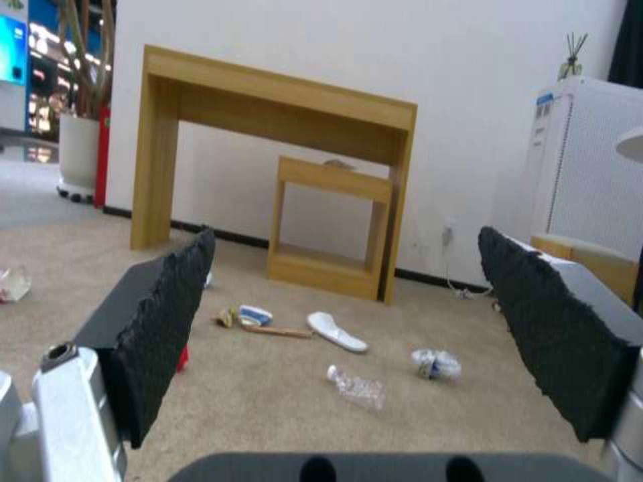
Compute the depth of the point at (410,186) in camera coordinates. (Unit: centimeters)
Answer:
Estimated at 226 cm.
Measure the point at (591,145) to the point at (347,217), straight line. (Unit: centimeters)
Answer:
My estimate is 136 cm.
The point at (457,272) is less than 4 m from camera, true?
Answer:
yes
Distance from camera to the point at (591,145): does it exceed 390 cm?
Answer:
no
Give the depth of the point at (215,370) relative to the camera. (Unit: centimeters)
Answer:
Depth: 86 cm.
